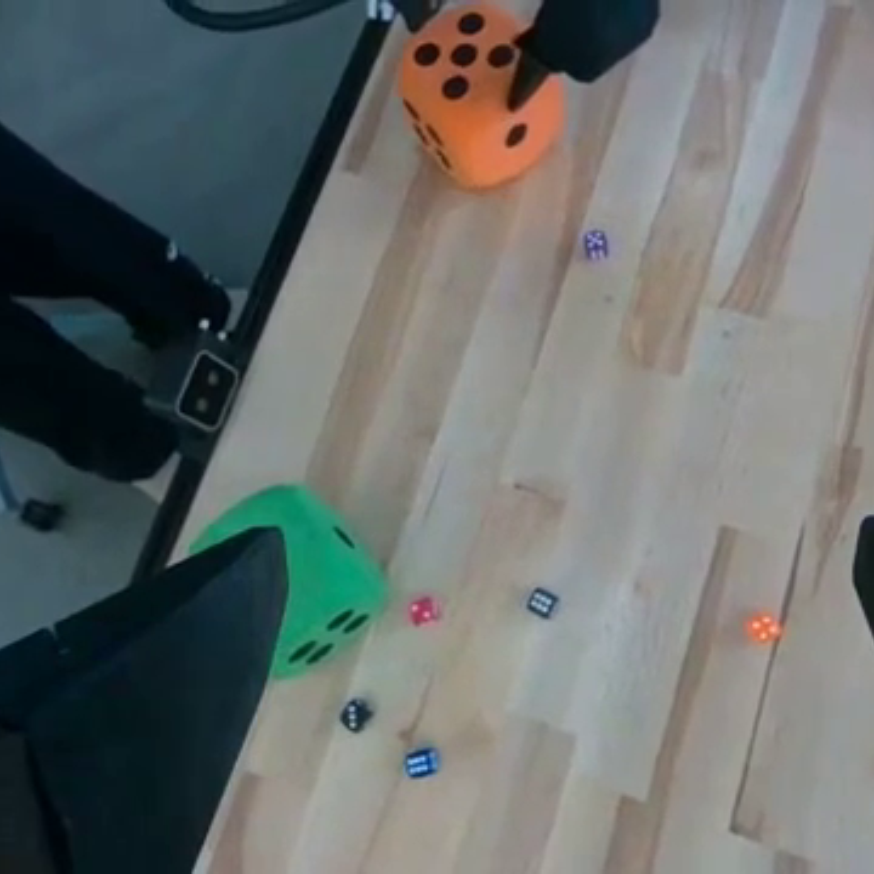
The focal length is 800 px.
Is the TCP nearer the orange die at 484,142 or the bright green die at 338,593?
The bright green die.
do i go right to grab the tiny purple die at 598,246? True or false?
True.
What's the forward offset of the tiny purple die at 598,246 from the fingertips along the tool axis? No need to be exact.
419mm.
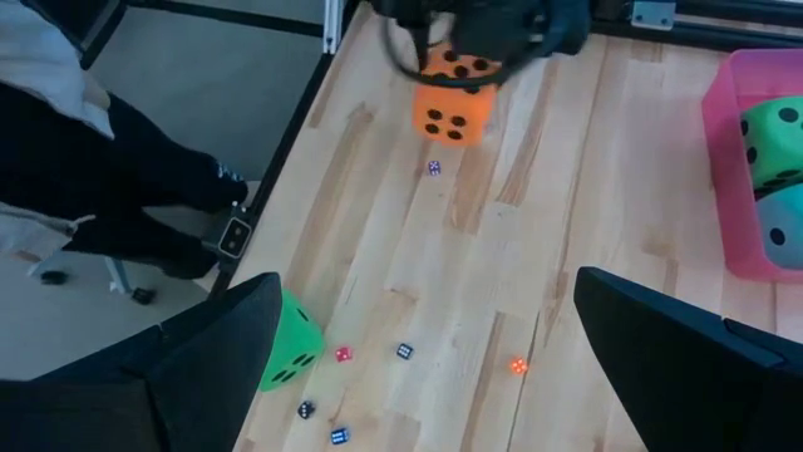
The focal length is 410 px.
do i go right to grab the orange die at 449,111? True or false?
True.
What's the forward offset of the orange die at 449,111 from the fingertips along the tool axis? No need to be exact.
338mm.
